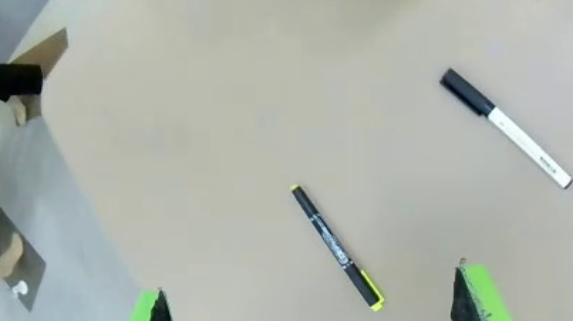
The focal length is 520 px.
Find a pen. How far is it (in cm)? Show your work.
Location: (359, 277)
Opposite edges: (294, 186), (380, 307)
Size in the image = √((380 - 294)² + (307 - 186)²) = 148 px
Physical size ≈ 13.4 cm
Distance from the camera = focal length × physical size / size in the image = 520 × 13.4 / 148 = 47.1 cm
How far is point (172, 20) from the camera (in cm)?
53.3
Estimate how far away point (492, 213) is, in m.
0.397
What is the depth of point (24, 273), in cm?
191.2
